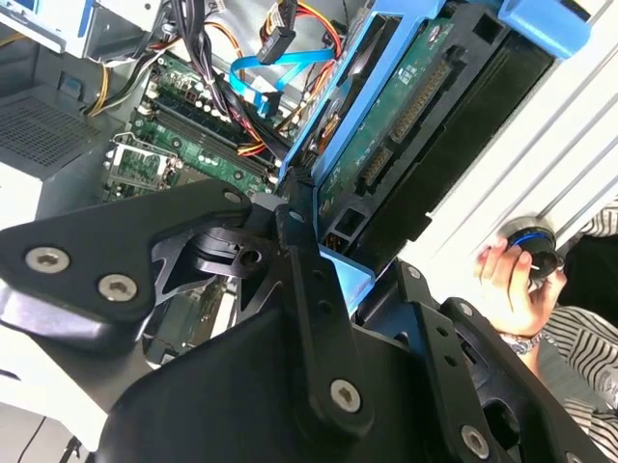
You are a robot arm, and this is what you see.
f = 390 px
depth of the spot at (37,257)	0.063 m
estimated depth of the spot at (309,71)	0.369 m
camera range to the spot at (427,129)	0.107 m
viewer distance to the spot at (221,367)	0.065 m
the spot at (199,130) z distance from camera	0.402 m
